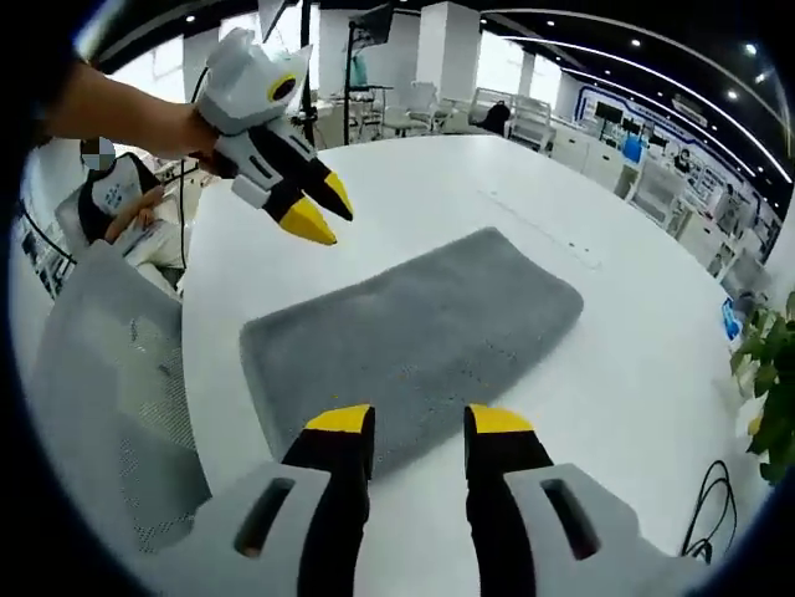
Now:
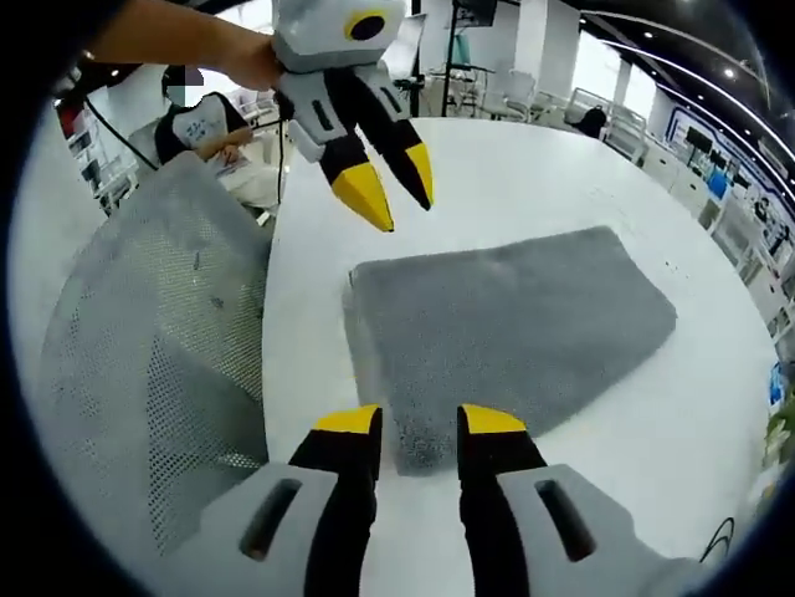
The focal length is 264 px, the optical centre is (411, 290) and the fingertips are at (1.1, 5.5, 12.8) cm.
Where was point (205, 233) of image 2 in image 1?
[129, 313]
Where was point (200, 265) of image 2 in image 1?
[137, 335]
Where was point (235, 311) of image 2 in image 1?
[165, 380]
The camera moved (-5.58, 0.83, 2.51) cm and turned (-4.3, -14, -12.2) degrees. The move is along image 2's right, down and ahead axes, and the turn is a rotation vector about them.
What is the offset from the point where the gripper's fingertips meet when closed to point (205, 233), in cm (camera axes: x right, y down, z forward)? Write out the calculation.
Same point in image 1: (129, 313)
Lens distortion: too large to triangulate
Estimated depth ≈ 20.9 cm
Right of the camera ≈ -21.6 cm
Down from the camera ≈ -6.0 cm
From the fingertips = (right, down, depth) - fingertips = (-21.6, -6.0, 20.9) - (1.1, 5.5, 12.8) = (-22.7, -11.5, 8.1) cm
Would the fingertips close on that exact spot? no
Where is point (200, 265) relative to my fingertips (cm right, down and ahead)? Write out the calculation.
Same point in image 1: (137, 335)
Lens distortion: too large to triangulate
Estimated depth ≈ 19.4 cm
Right of the camera ≈ -20.5 cm
Down from the camera ≈ -2.4 cm
From the fingertips = (right, down, depth) - fingertips = (-20.5, -2.4, 19.4) - (1.1, 5.5, 12.8) = (-21.6, -7.9, 6.6) cm
Would the fingertips close on that exact spot? no
